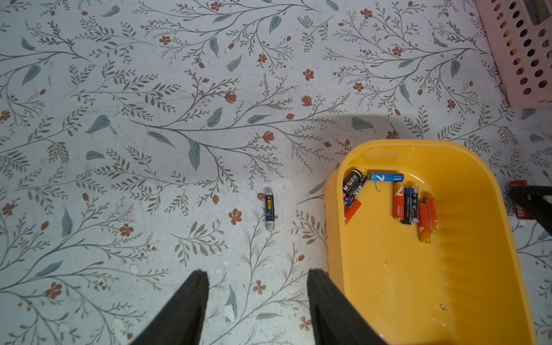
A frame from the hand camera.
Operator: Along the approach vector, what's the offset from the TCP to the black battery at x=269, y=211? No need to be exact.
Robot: 0.12 m
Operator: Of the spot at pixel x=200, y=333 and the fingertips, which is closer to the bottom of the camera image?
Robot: the spot at pixel x=200, y=333
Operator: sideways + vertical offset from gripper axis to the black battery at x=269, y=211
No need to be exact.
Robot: right: 0.01 m, down: 0.06 m
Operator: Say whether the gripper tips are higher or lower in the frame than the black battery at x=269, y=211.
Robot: lower
